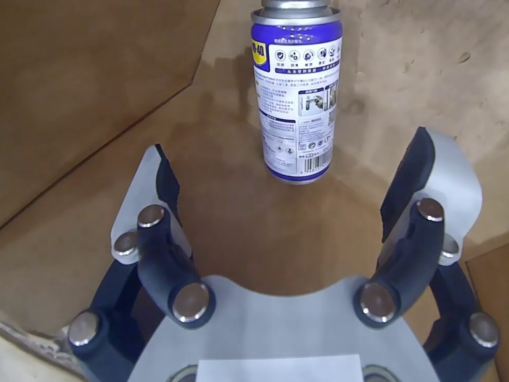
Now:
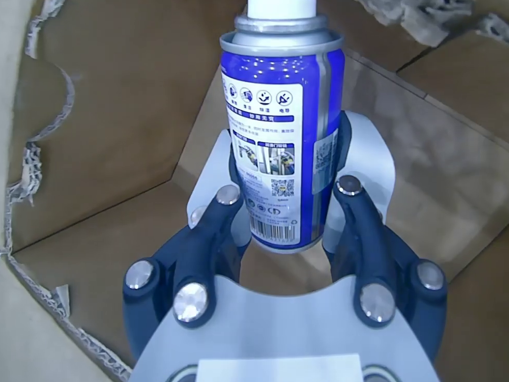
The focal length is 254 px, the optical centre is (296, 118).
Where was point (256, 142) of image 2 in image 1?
moved
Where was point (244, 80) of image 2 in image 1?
moved
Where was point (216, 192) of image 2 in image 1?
moved
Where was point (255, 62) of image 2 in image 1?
moved
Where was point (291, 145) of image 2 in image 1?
moved
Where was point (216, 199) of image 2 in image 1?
moved
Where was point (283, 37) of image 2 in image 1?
moved
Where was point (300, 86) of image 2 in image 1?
moved
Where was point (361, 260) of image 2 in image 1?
on the gripper
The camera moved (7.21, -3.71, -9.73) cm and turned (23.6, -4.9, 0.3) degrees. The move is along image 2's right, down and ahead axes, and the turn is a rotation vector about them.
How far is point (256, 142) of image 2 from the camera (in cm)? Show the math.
Same point in image 1: it moved, so can't triangulate
Depth ≈ 8.7 cm
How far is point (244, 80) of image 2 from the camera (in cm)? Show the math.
Same point in image 1: it moved, so can't triangulate
Depth ≈ 7.7 cm
